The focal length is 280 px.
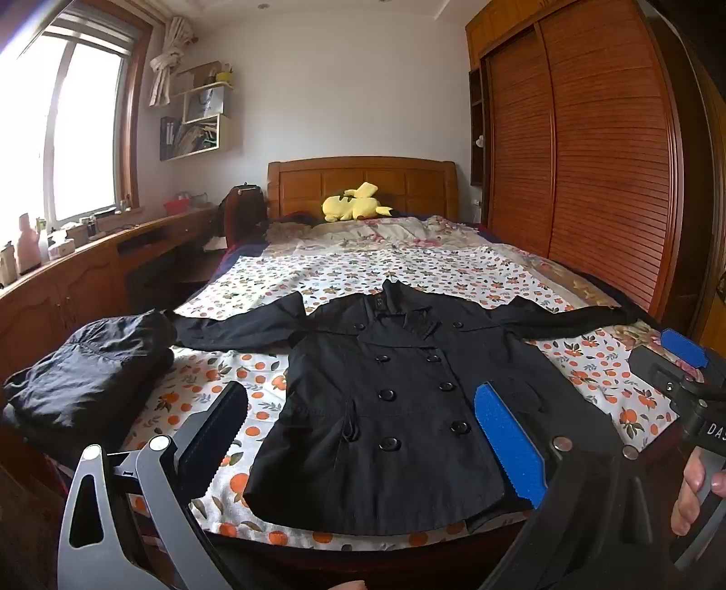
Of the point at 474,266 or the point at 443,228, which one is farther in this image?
the point at 443,228

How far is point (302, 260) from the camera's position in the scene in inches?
48.29

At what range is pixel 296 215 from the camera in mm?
1874

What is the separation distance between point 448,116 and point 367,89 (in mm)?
705

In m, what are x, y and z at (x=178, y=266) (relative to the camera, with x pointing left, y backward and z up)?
(1.112, -1.425, 0.238)

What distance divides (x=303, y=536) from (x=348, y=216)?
1.85 meters

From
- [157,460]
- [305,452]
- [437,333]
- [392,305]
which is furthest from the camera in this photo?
[392,305]

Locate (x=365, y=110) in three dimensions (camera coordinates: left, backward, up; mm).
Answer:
(-37, -1830, 1549)

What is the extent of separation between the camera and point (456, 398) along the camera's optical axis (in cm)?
38.0

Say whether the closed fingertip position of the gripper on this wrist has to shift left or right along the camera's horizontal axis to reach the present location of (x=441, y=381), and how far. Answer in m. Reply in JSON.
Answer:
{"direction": "right", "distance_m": 0.129}

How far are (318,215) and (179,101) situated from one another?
163.3 centimetres

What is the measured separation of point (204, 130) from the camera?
1.60 m

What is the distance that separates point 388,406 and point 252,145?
2259 millimetres

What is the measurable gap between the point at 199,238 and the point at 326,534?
195.9 centimetres

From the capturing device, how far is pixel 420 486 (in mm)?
252

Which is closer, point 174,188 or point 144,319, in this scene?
point 144,319

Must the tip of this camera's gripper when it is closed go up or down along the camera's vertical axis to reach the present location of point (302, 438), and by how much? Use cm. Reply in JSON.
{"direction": "down", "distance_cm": 13.6}

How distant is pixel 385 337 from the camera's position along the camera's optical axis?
591 millimetres

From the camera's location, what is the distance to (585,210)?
2.781ft

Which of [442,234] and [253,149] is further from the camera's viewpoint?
[253,149]

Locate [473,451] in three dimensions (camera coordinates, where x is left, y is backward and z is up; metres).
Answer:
(-0.132, -0.279, -0.172)

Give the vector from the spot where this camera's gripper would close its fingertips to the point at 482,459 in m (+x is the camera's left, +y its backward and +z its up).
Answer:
(-0.139, -0.134, -0.142)

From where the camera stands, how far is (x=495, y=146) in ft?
5.01

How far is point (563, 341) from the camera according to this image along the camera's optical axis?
0.54 metres

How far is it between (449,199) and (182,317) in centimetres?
204.8

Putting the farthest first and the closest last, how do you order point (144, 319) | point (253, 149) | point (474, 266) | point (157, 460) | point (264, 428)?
1. point (253, 149)
2. point (474, 266)
3. point (144, 319)
4. point (264, 428)
5. point (157, 460)

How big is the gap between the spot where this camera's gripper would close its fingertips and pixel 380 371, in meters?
0.36
